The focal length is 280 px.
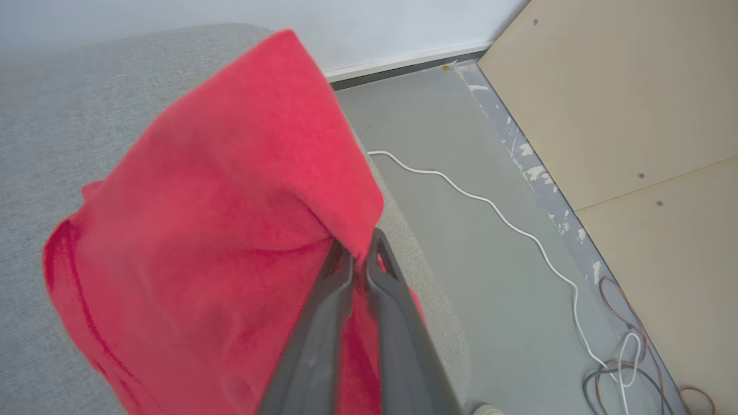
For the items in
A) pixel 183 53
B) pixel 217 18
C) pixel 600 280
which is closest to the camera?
pixel 183 53

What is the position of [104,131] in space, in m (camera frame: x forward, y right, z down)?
(0.231, -0.223, -0.082)

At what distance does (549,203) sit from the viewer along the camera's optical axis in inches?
30.42

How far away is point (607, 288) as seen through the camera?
74.2cm

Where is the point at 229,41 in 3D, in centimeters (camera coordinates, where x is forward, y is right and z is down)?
(31.8, -15.9, -21.4)

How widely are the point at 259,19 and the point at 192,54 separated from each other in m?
0.224

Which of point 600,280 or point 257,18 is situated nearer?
point 257,18

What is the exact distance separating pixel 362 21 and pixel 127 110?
0.487 m

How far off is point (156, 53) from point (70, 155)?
0.439 ft

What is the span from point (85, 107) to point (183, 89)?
0.263 ft

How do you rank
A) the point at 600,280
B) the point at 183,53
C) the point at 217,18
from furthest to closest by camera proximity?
the point at 600,280 → the point at 217,18 → the point at 183,53

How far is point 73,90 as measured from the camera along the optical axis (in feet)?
0.766

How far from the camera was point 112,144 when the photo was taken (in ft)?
0.753

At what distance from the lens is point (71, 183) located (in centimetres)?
21.0

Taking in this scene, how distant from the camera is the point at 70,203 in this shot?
0.673 ft

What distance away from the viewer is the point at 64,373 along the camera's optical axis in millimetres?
177

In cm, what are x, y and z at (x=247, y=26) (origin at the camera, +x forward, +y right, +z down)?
(34.4, -15.0, -25.1)

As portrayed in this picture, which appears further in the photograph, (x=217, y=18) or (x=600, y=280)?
(x=600, y=280)

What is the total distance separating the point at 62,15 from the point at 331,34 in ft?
1.314

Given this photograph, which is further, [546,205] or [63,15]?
[546,205]

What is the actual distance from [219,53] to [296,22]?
0.840 feet

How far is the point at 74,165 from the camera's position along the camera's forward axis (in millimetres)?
215

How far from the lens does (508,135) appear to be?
0.813 metres
